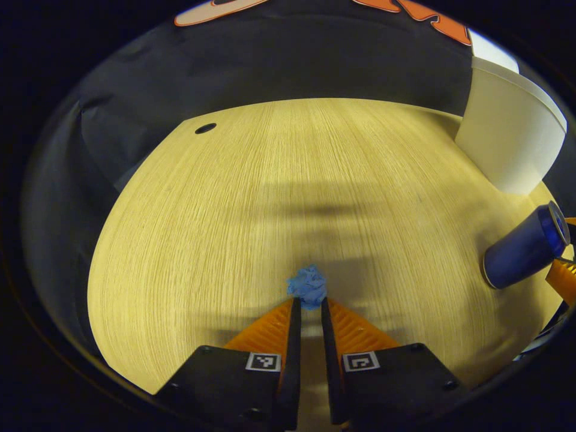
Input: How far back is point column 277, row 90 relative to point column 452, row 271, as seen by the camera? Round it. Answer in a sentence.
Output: Depth difference is 22 centimetres.
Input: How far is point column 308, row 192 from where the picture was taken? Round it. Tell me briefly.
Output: Close to 21 centimetres.
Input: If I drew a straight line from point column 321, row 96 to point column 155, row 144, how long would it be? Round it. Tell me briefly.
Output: roughly 46 centimetres
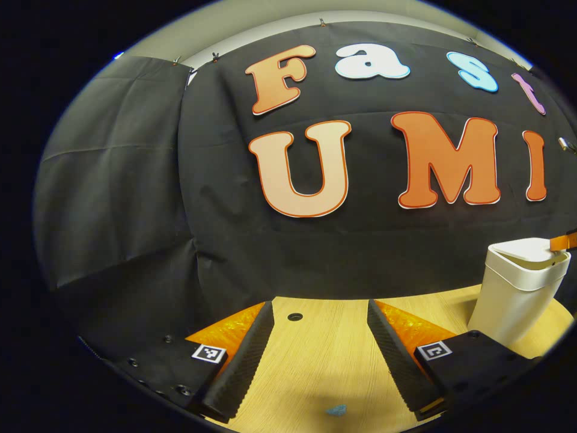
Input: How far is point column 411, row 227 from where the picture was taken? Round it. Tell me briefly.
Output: Close to 42 centimetres.
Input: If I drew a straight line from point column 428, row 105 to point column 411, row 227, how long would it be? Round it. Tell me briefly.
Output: roughly 40 centimetres
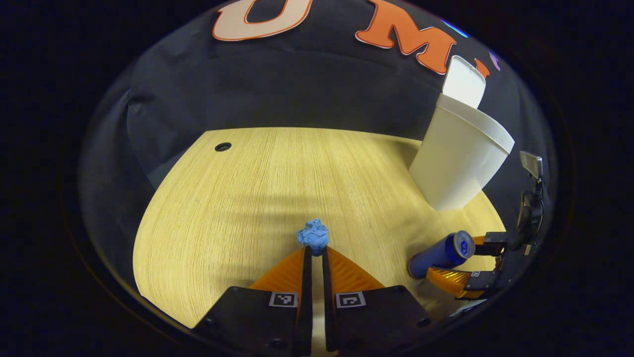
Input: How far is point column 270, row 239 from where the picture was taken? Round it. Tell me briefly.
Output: Close to 20 centimetres.
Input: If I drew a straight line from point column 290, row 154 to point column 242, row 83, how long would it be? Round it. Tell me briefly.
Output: roughly 26 centimetres
